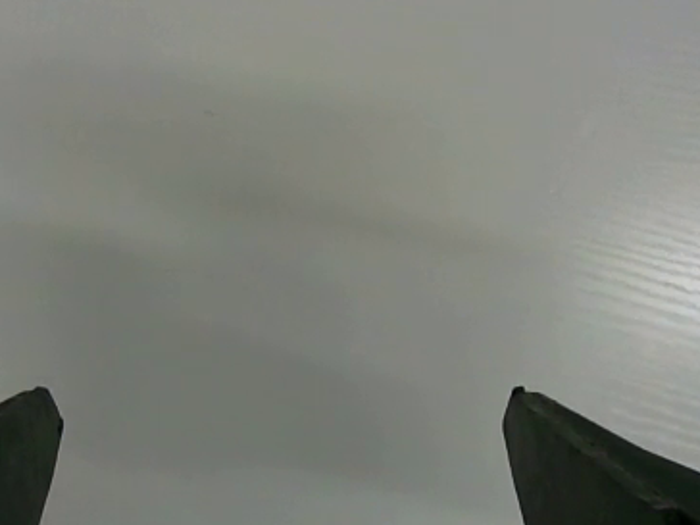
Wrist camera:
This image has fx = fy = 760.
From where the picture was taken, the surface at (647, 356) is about 9.2 inches away.
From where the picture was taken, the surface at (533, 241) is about 9.5 inches away.
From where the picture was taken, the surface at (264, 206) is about 10.1 inches away.
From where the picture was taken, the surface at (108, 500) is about 10.7 inches away.
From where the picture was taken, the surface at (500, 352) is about 9.6 inches away.
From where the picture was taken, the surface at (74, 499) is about 10.9 inches away.
